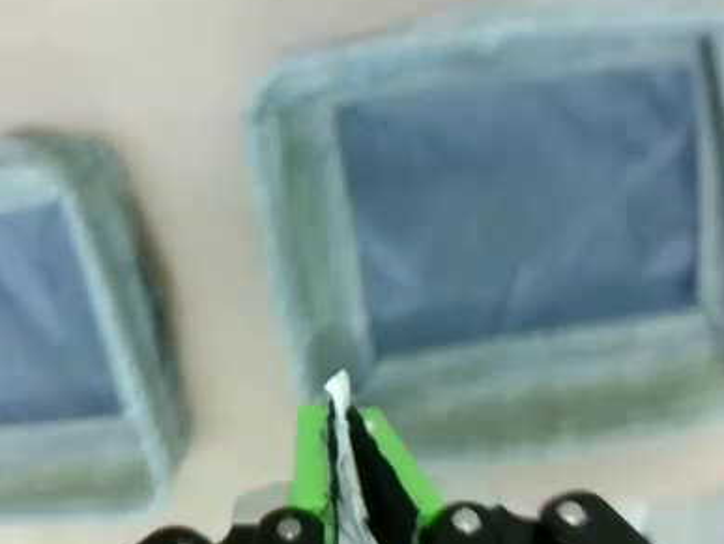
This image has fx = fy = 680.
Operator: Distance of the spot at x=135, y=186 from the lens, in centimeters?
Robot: 38.6 centimeters
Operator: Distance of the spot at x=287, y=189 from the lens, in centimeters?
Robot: 34.0 centimeters
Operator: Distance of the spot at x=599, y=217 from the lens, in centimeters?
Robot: 39.3 centimeters
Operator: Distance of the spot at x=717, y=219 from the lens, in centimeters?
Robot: 38.4 centimeters
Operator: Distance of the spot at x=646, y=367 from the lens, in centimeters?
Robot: 41.0 centimeters
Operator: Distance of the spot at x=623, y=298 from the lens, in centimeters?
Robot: 41.0 centimeters
